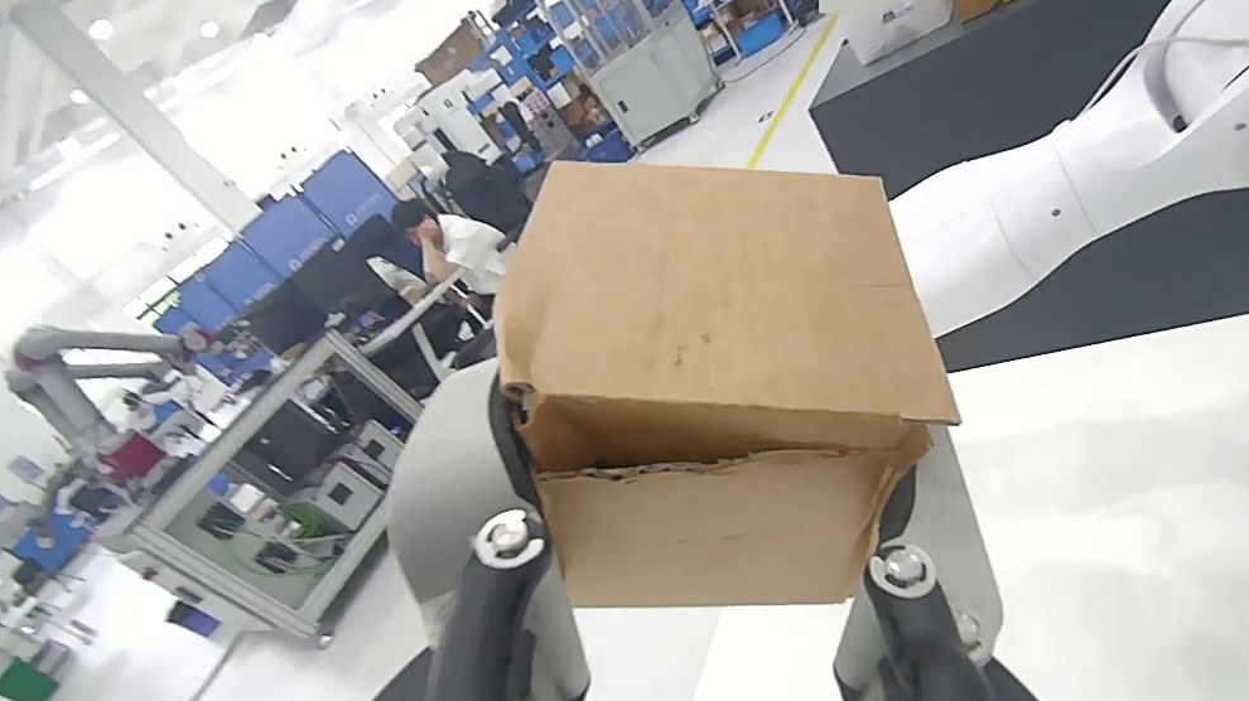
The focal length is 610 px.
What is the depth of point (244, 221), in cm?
551.4
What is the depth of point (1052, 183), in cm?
39.4
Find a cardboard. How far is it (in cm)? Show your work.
Location: (724, 378)
Endpoints: (502, 386), (946, 378)
Apparent size = sqrt((946 - 502)**2 + (386 - 378)**2) = 444 px
True size ~ 7.6 cm
Distance from the camera = focal length * true size / apparent size = 610 * 7.6 / 444 = 10.4 cm
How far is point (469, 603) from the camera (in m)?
0.08
